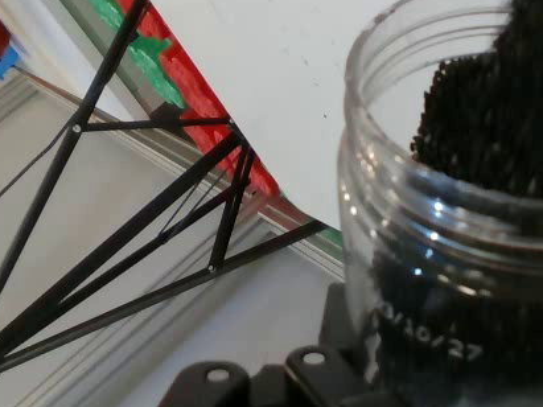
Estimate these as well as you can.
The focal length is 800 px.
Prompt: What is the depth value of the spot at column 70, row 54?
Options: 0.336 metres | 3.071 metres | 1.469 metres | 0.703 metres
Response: 1.469 metres

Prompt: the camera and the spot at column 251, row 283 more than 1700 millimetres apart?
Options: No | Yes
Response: No

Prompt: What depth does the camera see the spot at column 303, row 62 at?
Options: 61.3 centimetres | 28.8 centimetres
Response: 61.3 centimetres

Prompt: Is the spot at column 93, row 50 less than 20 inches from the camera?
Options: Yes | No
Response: No

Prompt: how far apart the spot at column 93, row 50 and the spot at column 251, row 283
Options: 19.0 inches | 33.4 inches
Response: 19.0 inches

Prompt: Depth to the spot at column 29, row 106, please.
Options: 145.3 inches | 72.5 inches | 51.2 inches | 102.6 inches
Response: 102.6 inches

